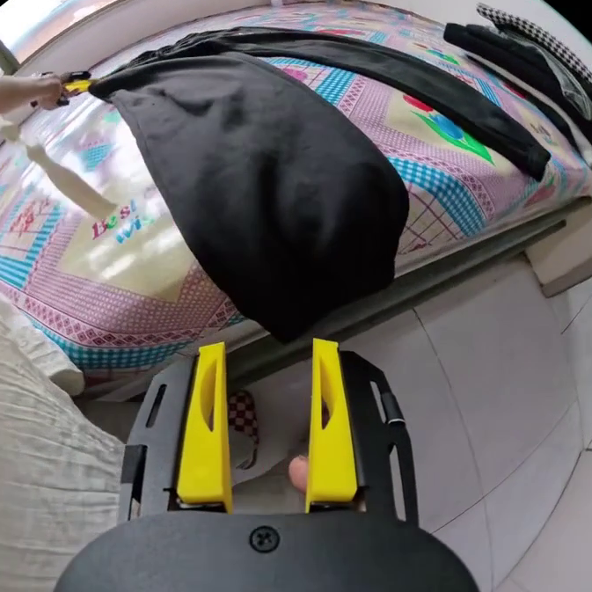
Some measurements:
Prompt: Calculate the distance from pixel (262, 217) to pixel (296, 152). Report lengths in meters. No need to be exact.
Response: 0.08

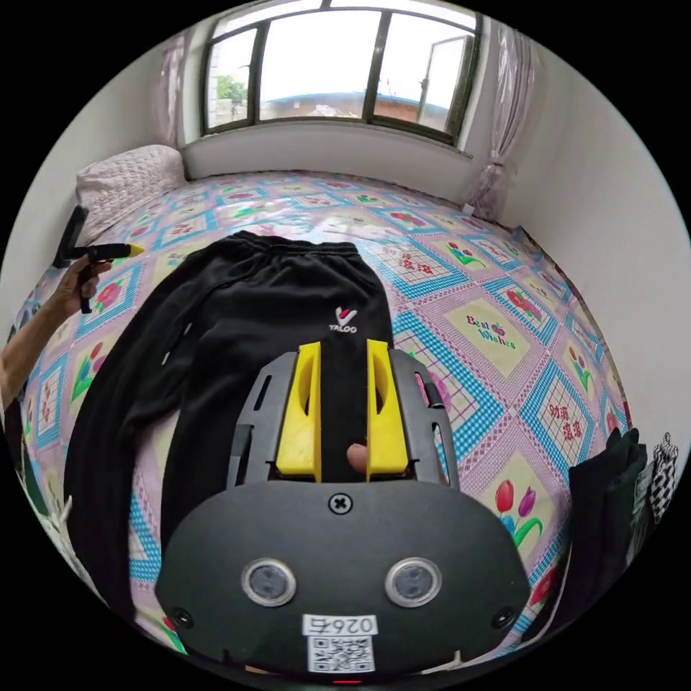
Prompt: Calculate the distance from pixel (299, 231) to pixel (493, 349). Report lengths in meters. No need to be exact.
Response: 0.54

